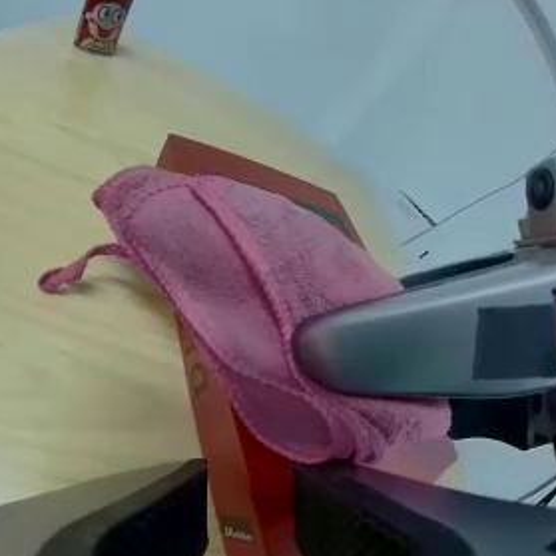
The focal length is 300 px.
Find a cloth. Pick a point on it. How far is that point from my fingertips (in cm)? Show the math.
Where the fingertips would meet: pixel (269, 449), depth ≈ 11.0 cm
Cloth: pixel (244, 264), depth ≈ 9.4 cm
Forward = object depth - fingertip depth = 9.4 - 11.0 = -1.6 cm
Right of the fingertips ≈ -1.0 cm
Down from the fingertips ≈ -6.9 cm
Distance = sqrt(forward^2 + right^2 + down^2) = sqrt((-1.6)^2 + (-1.0)^2 + (-6.9)^2) = 7.2 cm
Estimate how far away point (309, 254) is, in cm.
9.6
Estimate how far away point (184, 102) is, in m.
0.303
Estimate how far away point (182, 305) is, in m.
0.104
